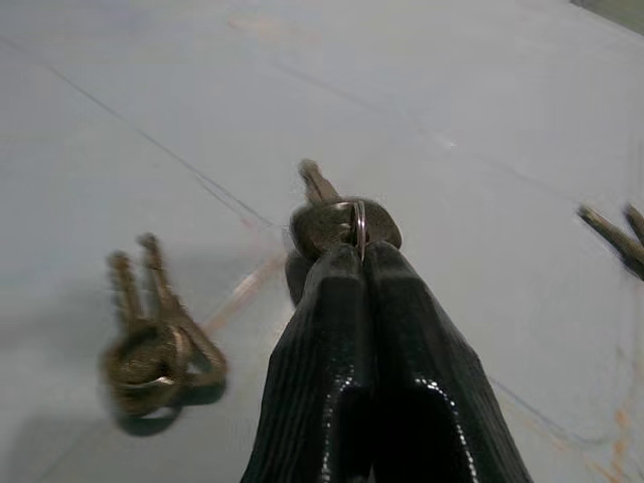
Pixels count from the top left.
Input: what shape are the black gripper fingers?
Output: they're wedge-like, narrowing toward the tips.
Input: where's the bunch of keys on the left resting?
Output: it's lying on the pale grey surface.
Input: How far back from the lens is the point at (574,445)? Answer in a sentence.
Output: The point at (574,445) is at a depth of 9.6 centimetres.
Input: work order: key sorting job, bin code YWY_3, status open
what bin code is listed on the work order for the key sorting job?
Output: the bin code is YWY_3.
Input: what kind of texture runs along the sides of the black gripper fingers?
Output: fine ridges
